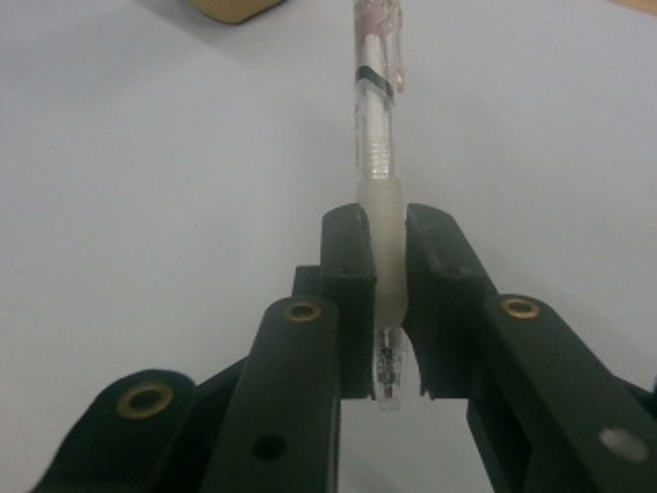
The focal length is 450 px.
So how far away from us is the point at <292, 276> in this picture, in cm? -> 17.2 centimeters.
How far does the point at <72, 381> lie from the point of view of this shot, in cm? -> 15.8 centimeters.
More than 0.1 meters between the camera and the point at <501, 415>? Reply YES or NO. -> NO.
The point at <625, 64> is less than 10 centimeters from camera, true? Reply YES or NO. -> NO.
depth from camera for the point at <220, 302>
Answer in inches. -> 6.6 inches.
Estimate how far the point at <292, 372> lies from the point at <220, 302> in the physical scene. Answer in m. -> 0.113 meters.
